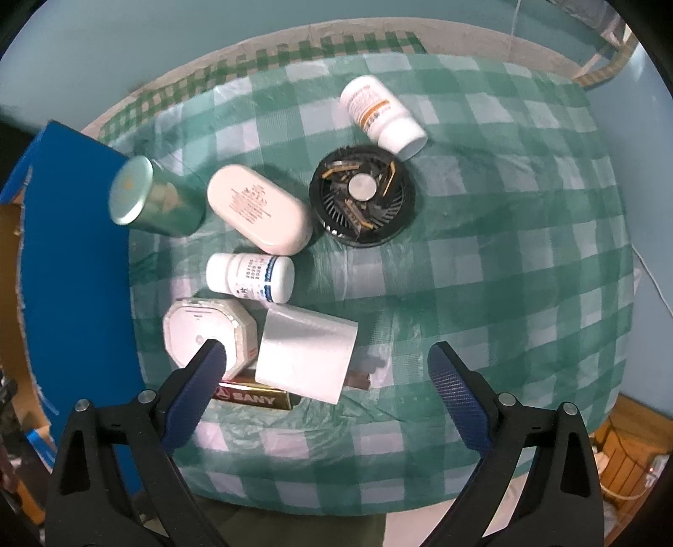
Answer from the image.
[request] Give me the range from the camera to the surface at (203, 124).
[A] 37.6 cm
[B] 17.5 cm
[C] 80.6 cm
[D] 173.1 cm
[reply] [B]
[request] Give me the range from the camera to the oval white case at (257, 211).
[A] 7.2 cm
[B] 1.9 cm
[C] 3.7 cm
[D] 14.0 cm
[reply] [D]
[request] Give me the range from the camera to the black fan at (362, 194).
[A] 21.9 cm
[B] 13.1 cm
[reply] [B]
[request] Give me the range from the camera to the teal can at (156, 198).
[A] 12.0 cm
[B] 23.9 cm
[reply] [A]
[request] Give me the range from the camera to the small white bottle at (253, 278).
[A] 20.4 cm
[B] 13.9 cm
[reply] [B]
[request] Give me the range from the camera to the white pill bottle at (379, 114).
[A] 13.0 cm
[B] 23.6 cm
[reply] [A]
